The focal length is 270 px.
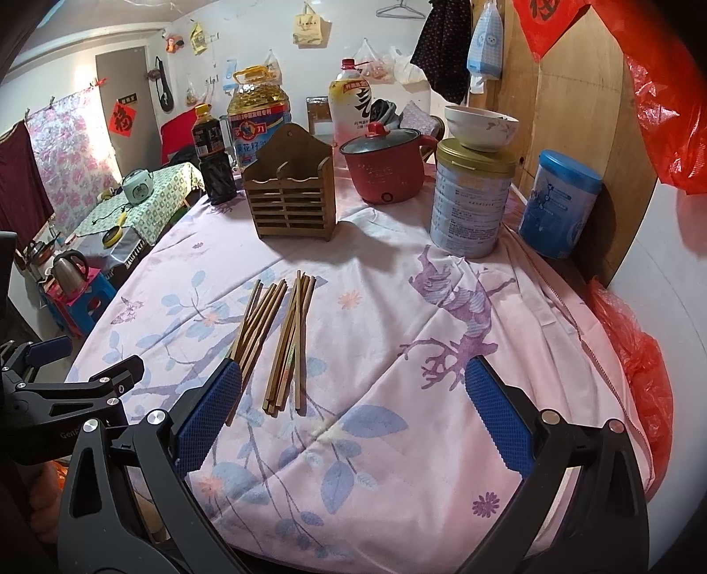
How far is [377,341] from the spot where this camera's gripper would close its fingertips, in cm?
19.3

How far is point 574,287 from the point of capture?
0.350 meters

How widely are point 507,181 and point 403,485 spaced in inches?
15.80

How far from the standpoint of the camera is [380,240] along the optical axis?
0.464 m

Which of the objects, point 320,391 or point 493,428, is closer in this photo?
point 493,428

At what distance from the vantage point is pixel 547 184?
347 mm

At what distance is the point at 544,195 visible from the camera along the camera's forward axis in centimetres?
36.1

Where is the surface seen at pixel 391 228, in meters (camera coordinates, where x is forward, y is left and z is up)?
(0.490, -0.069, 0.098)

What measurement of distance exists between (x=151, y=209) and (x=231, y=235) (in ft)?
4.562

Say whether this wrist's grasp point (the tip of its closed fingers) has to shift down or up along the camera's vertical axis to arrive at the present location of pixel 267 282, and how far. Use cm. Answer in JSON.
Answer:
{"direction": "up", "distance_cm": 3.6}

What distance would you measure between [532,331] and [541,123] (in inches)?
21.90

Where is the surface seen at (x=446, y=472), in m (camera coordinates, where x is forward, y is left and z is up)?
(0.197, -0.085, -0.176)

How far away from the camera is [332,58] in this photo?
1.830 meters

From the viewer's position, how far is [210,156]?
1.771 ft

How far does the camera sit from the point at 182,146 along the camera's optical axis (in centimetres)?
209.9

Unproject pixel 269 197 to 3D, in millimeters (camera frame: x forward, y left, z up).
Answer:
(423, 141, 143)

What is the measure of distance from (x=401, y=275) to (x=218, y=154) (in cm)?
52.3

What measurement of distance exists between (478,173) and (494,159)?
35 millimetres

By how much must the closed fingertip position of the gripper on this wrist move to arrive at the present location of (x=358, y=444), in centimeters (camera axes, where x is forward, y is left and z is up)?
(9.8, -0.3, -11.9)

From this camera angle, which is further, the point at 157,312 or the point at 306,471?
the point at 157,312

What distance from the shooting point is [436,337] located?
317 millimetres

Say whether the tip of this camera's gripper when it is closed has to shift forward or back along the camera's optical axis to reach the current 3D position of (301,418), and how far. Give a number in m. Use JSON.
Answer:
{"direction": "forward", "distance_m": 0.120}

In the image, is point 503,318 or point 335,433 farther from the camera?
point 503,318

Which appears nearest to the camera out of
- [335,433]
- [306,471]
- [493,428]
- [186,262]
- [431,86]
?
[493,428]

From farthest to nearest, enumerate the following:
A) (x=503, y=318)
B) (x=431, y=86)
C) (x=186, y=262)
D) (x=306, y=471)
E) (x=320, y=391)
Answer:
(x=431, y=86)
(x=186, y=262)
(x=503, y=318)
(x=320, y=391)
(x=306, y=471)

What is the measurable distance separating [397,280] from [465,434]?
235mm

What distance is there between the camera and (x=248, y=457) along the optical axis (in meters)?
0.213
